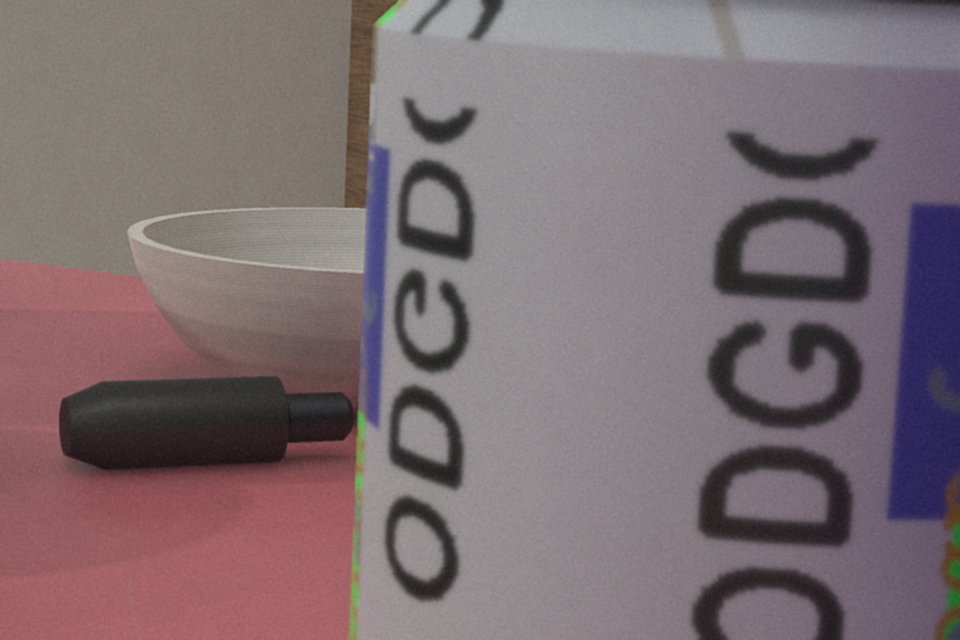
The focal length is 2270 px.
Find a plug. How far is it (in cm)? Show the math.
Pixel: (196, 421)
Opposite edges: (204, 378), (208, 464)
Size in the image = √((208 - 204)² + (464 - 378)²) = 86 px
Actual size ≈ 1.5 cm
Distance = focal length × actual size / size in the image = 2270 × 1.5 / 86 = 39.6 cm
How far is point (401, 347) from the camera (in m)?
0.22
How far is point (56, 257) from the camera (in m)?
3.99
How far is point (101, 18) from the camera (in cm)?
397.6
